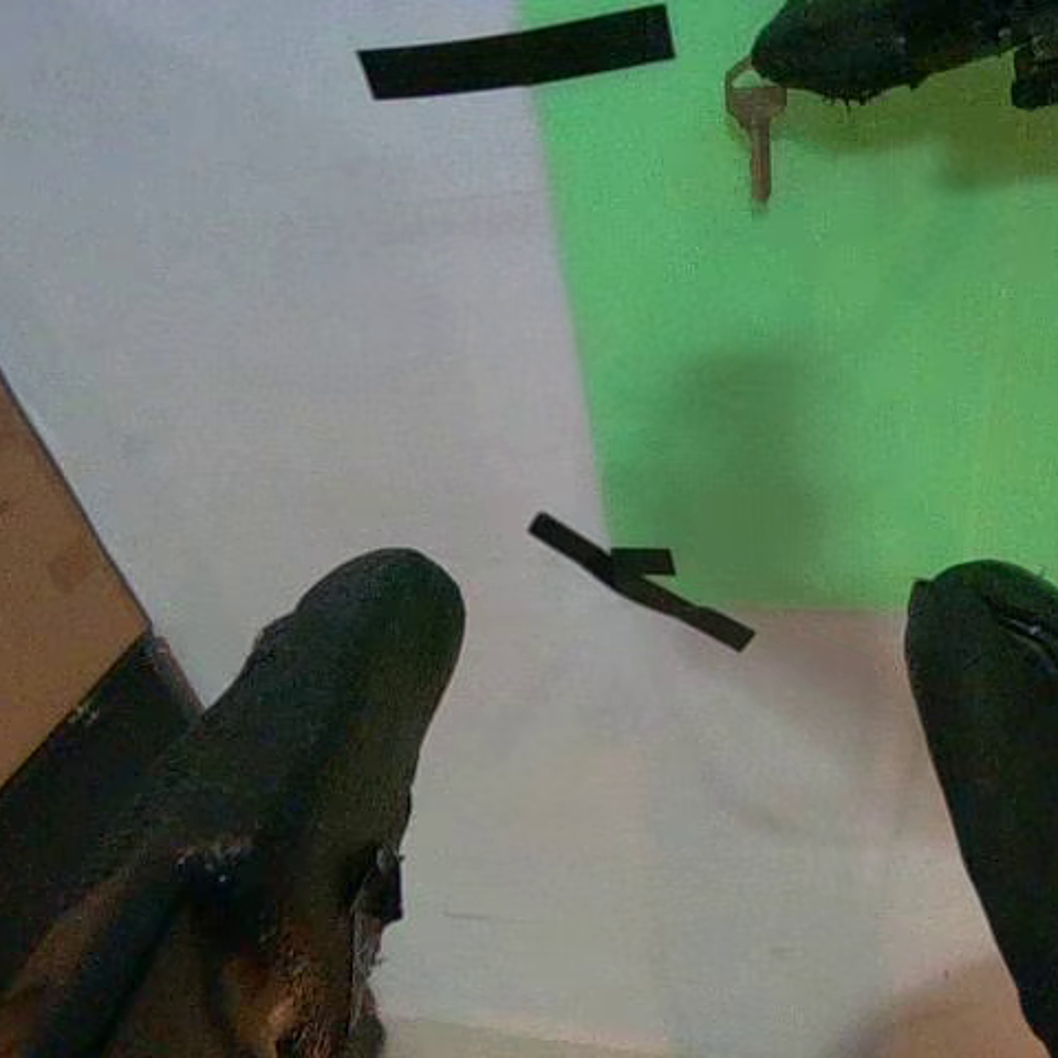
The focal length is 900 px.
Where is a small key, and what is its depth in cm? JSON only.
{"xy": [752, 104], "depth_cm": 31.0}
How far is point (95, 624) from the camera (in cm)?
51.7
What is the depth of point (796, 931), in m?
0.618
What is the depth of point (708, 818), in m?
0.562
